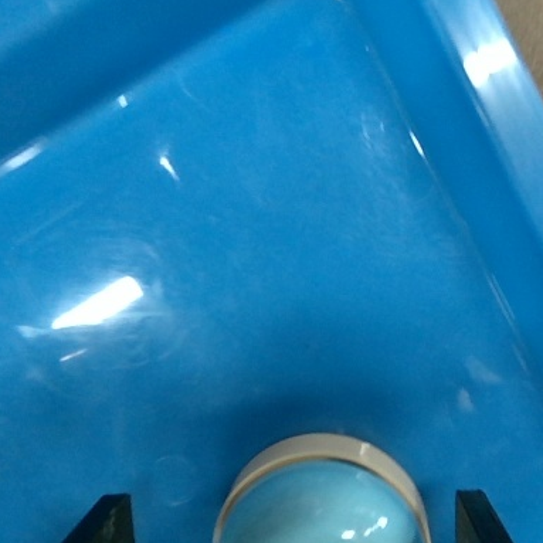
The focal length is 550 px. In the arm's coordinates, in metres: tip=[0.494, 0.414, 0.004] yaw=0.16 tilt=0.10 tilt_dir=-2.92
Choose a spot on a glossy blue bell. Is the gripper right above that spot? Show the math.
Glossy blue bell: pixel (321, 533)
Where the gripper would land: (294, 502)
Error right in the picture: about 0.011 m
Error up in the picture: about 0.004 m
Picture right, in the arm's axes = (cos(yaw), sin(yaw)) = (cos(0.16), sin(0.16)) = (0.987, 0.159)
Picture up, in the arm's axes = (-sin(yaw), cos(yaw)) = (-0.159, 0.987)
Move = error right * picture right + error up * picture up = 0.011 * (0.987, 0.159) + 0.004 * (-0.159, 0.987) = (0.010, 0.006) m
New position = tip + move = (0.494, 0.414) + (0.010, 0.006) = (0.504, 0.420) m
Distance to move = sqrt(0.010^2 + 0.006^2) = 0.012 m
Lined up (within 0.02 m)? 0.012 < 0.02, so yes
